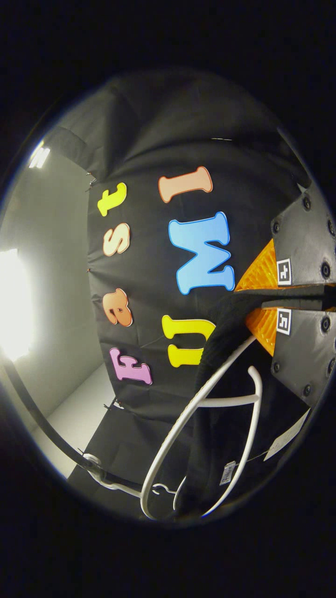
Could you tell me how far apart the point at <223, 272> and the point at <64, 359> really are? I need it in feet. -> around 8.1 feet
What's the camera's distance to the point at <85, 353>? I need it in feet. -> around 6.7 feet
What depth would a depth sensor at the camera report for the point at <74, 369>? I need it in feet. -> around 5.6 feet
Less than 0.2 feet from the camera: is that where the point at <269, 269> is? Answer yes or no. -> no
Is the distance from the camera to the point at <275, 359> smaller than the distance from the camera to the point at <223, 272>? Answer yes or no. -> yes
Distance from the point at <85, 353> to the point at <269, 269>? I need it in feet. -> around 9.2 feet
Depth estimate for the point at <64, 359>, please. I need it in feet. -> around 5.0 feet
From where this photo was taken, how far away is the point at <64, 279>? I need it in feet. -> around 5.5 feet
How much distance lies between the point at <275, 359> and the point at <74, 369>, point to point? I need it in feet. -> around 8.8 feet
